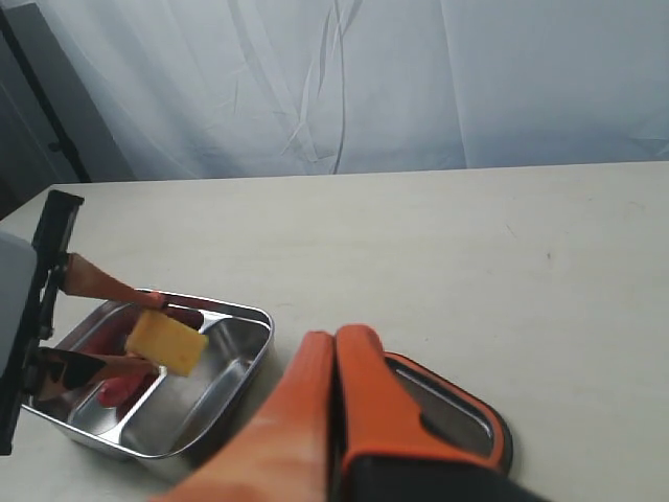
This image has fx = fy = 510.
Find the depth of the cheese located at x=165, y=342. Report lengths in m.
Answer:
It's 0.42 metres away.
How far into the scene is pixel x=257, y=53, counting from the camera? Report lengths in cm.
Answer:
About 77 centimetres from the camera.
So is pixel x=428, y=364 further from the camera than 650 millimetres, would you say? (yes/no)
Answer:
No
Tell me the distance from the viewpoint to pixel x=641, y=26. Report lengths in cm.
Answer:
The camera is 59 centimetres from pixel x=641, y=26.
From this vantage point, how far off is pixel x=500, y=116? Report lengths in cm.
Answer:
Roughly 71 centimetres from the viewpoint.
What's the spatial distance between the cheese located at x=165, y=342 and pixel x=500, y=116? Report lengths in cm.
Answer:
I'd say 53 centimetres.
